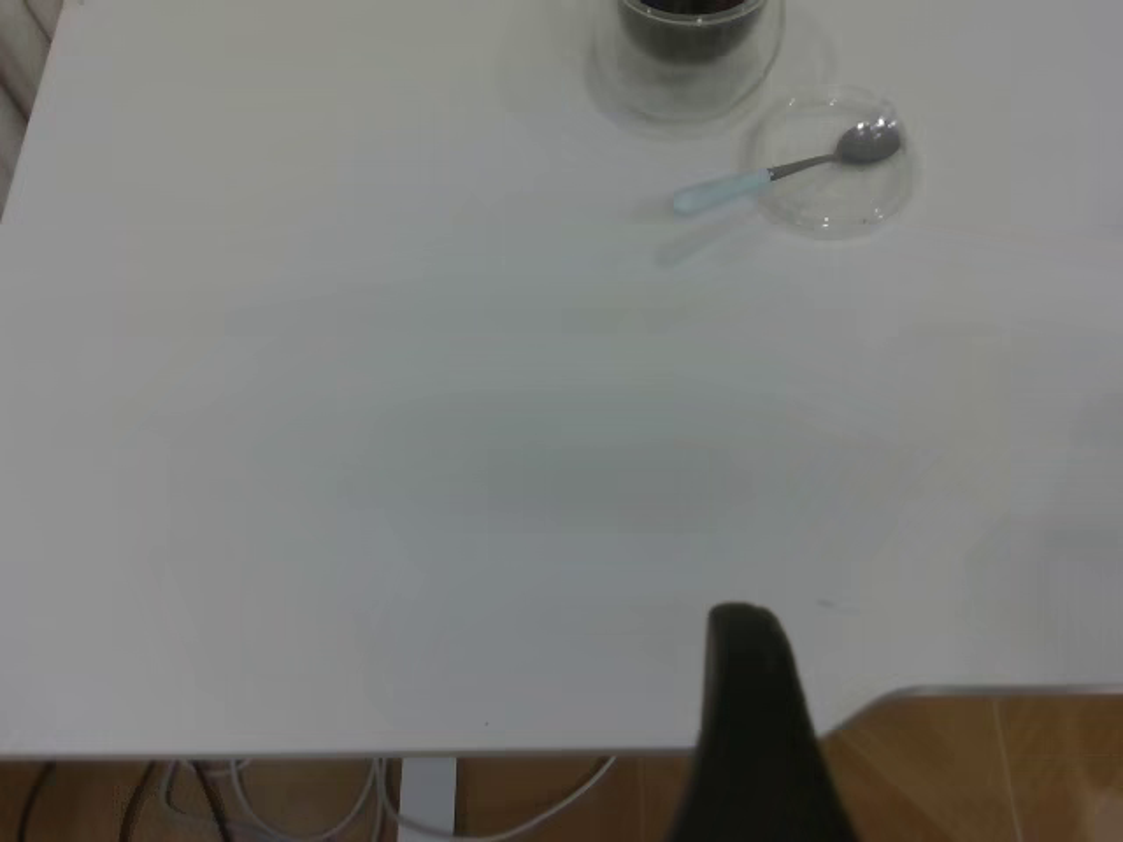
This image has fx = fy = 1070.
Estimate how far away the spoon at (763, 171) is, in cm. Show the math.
True span ≈ 12.6 cm
Endpoints: (674, 197), (899, 134)
Span in the image = √((899 − 674)² + (197 − 134)²) = 234 px
Distance = focal length × true span / span in the image = 1070 × 12.6 / 234 = 57.6 cm
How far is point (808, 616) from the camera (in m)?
0.476
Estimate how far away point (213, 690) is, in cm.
47.3
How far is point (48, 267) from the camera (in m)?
0.570
